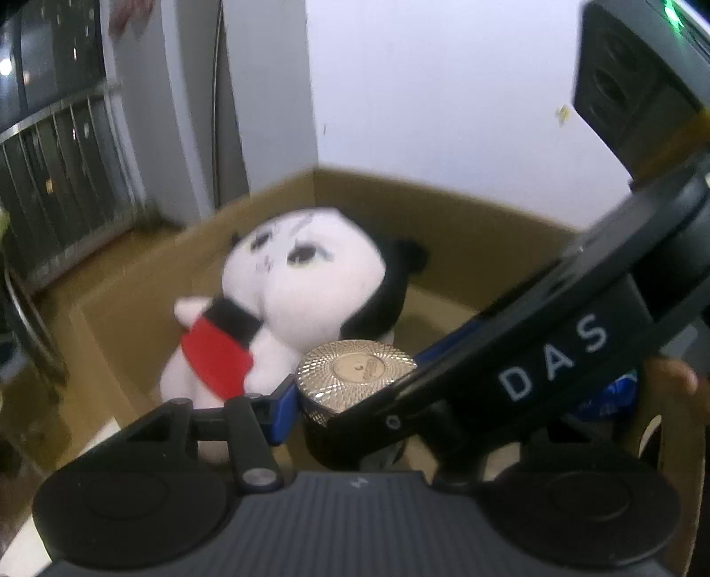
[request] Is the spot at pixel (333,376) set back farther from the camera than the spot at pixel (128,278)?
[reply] No.
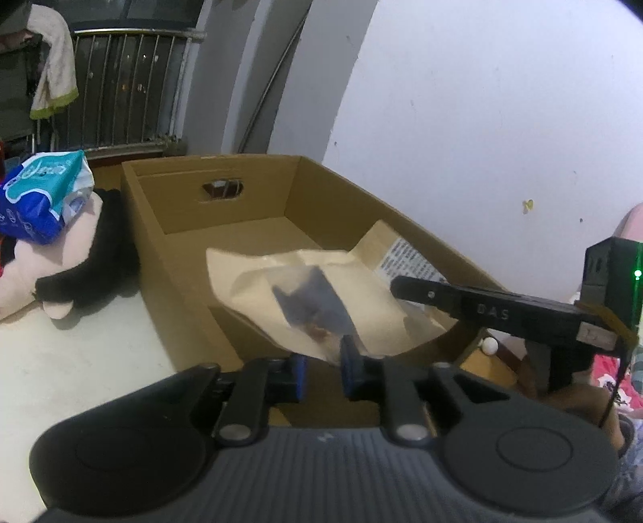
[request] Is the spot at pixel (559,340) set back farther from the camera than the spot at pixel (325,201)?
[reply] No.
